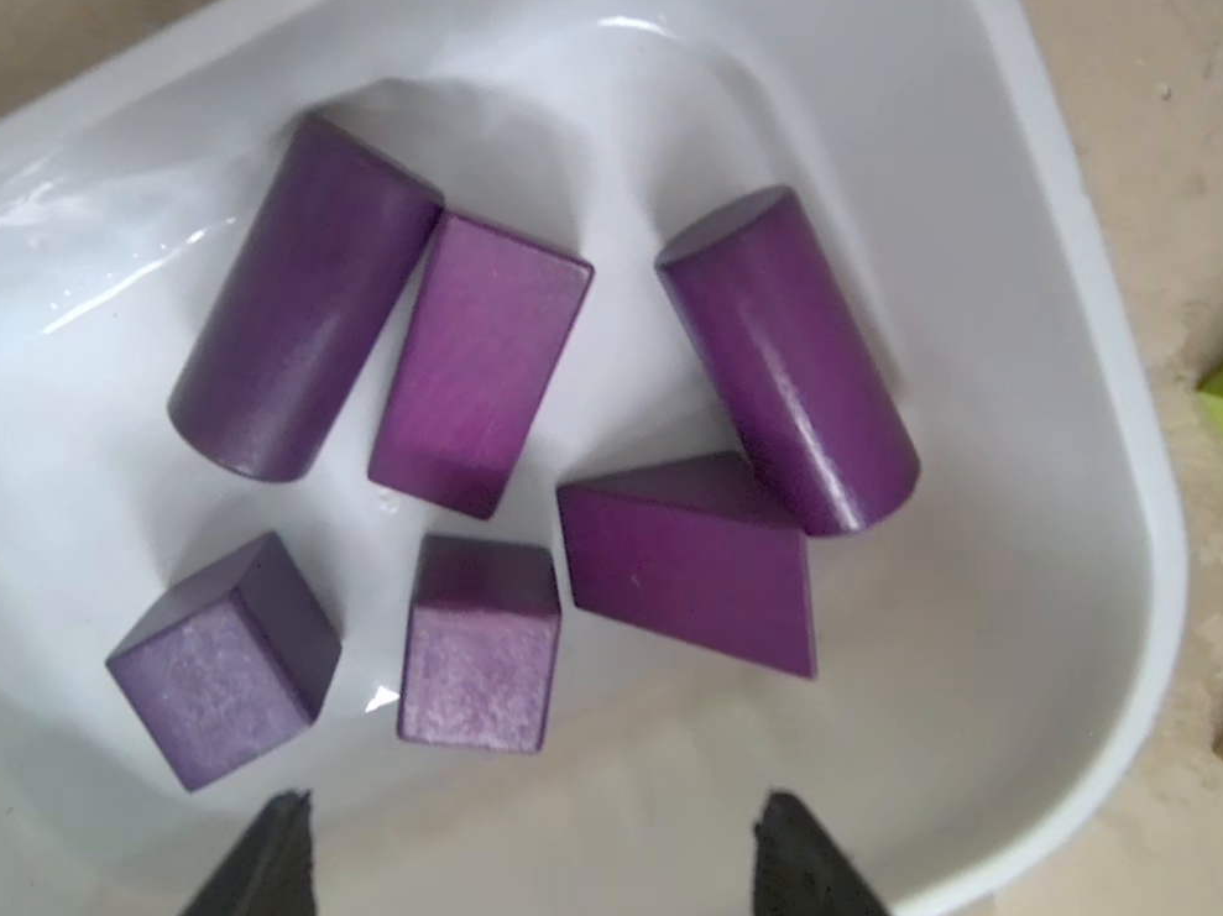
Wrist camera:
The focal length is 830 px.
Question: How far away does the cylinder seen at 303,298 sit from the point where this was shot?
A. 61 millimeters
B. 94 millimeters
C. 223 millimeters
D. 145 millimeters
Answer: D

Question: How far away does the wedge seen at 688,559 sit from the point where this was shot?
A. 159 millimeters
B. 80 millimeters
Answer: A

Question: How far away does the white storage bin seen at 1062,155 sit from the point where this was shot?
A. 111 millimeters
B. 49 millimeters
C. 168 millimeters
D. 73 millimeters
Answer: A

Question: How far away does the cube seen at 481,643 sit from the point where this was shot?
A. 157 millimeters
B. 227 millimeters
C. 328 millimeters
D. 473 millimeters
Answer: A

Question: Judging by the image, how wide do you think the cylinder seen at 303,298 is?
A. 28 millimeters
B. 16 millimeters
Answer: A

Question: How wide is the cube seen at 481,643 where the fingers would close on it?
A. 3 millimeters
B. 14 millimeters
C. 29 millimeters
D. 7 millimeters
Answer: C

